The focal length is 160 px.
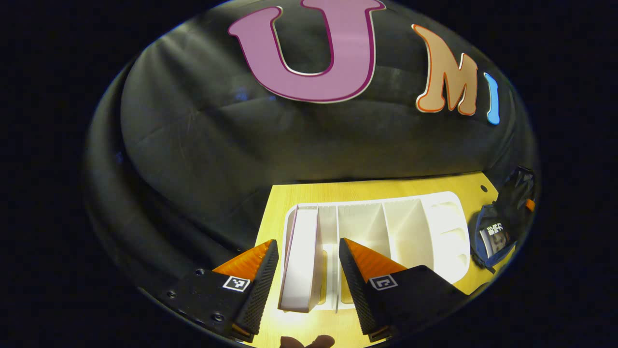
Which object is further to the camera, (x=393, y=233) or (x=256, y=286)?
(x=393, y=233)

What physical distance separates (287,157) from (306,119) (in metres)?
0.120

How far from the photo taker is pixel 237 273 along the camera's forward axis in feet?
0.252

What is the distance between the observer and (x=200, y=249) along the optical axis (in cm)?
37.1

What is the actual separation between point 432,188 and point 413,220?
322 mm

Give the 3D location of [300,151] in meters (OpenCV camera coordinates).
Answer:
(-0.020, -0.069, 0.363)

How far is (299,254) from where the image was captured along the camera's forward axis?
132mm

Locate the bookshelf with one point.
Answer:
[434,227]

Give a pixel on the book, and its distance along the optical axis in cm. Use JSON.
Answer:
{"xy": [302, 261], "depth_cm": 12.6}

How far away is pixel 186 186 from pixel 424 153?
0.680 metres

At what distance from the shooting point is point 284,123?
311mm

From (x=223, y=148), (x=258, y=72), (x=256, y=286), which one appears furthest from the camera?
(x=223, y=148)

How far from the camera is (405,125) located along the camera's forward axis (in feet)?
0.982

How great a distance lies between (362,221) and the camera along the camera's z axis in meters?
0.255

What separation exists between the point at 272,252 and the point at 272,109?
11.51 inches

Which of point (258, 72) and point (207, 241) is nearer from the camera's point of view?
point (258, 72)

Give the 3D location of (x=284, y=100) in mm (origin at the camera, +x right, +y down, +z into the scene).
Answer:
(-50, -175, 275)

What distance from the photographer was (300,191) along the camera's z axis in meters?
0.437

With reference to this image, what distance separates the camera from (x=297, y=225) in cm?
16.1
